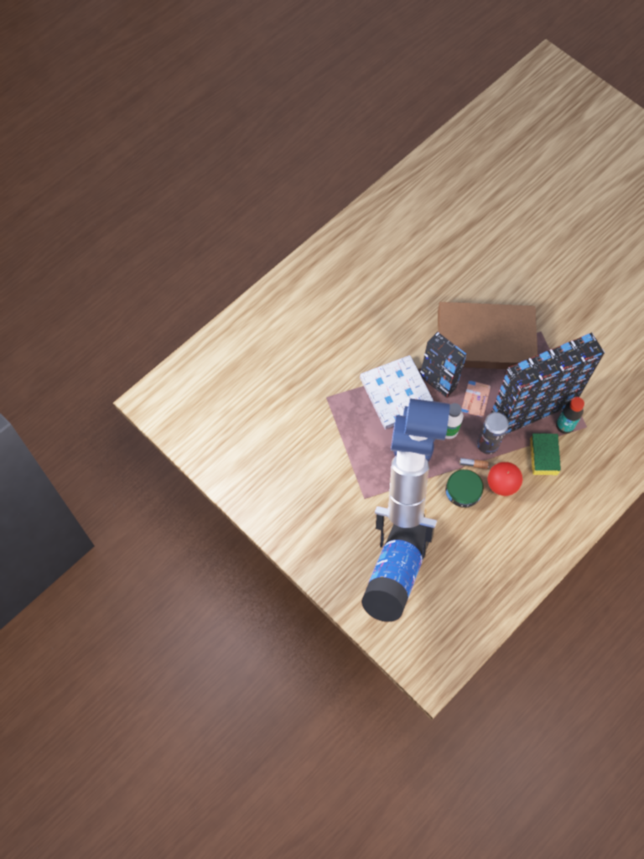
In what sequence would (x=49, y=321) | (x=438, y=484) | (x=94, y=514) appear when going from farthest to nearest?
1. (x=49, y=321)
2. (x=94, y=514)
3. (x=438, y=484)

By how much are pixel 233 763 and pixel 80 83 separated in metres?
2.425

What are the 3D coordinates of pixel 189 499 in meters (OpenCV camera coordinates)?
(-0.397, 0.211, 3.084)

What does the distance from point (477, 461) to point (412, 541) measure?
31.4 centimetres

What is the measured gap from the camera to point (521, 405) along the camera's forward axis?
7.504ft

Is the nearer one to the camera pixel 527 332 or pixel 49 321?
pixel 527 332

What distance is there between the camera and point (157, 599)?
2964 millimetres

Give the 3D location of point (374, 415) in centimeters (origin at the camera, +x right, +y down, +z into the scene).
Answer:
(12.5, -3.3, 245.2)

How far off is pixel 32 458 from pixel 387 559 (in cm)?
86.0

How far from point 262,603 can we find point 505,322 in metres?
1.083

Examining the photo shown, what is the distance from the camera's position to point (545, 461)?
7.789 feet

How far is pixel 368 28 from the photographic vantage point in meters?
3.810

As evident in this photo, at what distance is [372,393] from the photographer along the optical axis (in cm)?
244.8

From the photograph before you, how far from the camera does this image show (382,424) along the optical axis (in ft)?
8.001

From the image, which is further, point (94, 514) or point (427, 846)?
point (94, 514)

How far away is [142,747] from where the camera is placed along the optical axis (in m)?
2.803

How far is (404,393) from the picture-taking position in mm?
2449
